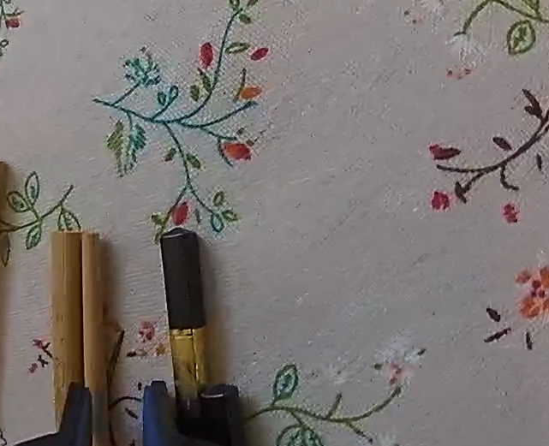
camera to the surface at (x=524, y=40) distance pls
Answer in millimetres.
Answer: 93mm
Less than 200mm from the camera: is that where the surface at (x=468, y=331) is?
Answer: Yes
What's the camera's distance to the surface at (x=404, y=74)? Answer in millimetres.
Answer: 101mm
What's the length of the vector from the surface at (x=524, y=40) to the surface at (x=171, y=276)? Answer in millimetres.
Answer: 90mm
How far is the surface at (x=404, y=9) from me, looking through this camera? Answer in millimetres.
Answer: 101mm
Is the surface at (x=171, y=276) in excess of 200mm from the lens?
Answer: No
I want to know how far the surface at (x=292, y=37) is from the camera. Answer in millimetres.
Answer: 108mm
